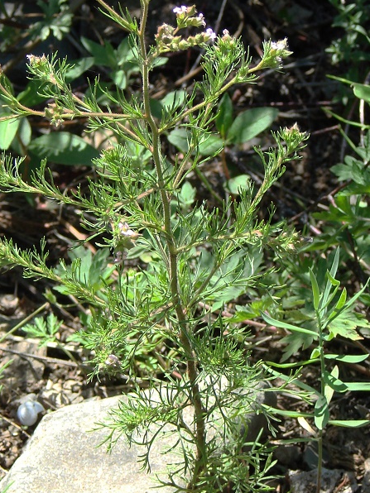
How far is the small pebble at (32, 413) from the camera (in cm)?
268.8
